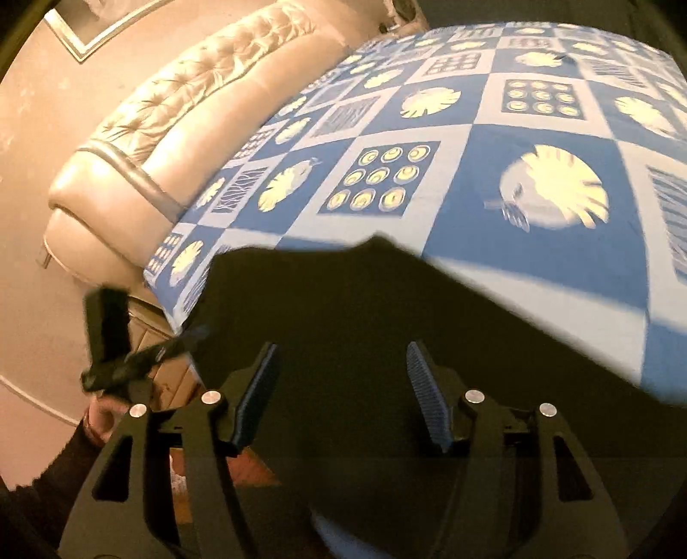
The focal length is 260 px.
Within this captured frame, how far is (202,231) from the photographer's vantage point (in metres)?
0.638

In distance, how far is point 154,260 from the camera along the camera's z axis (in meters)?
0.730

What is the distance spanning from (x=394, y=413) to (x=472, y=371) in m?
0.065

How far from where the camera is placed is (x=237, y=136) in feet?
2.936

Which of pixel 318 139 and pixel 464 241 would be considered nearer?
pixel 464 241

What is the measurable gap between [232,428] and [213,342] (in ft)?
0.955

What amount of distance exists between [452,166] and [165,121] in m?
1.036

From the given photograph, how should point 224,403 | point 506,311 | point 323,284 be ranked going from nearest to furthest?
point 224,403 < point 506,311 < point 323,284

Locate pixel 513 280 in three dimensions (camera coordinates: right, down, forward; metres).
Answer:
(0.141, 0.002, 0.187)

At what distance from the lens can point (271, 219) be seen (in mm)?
462

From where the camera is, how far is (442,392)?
0.077 m

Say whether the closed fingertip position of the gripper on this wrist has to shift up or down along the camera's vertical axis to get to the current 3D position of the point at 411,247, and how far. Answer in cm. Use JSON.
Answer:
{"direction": "up", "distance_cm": 6.8}

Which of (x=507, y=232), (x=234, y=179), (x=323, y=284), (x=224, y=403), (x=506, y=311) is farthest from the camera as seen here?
(x=234, y=179)

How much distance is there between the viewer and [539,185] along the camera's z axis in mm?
213

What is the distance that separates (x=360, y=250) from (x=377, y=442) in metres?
0.185

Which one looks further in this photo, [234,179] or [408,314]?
[234,179]

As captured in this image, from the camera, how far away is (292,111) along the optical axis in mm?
874

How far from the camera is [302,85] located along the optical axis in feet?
3.259

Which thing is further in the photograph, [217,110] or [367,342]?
[217,110]

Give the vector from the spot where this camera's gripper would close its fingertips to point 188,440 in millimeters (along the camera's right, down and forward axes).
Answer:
(-43, 7, -77)

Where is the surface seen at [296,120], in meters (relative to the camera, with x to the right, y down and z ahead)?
(-0.157, -0.532, 0.770)

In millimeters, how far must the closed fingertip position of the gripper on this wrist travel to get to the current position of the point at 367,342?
95

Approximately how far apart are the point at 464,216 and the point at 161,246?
3.072 ft

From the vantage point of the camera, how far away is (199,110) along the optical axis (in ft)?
2.550

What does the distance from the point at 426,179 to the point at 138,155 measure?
3.235 feet

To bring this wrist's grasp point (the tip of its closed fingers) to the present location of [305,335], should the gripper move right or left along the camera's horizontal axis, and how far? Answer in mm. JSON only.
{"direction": "left", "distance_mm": 38}

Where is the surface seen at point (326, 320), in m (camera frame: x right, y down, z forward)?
(-0.016, 0.040, 0.254)
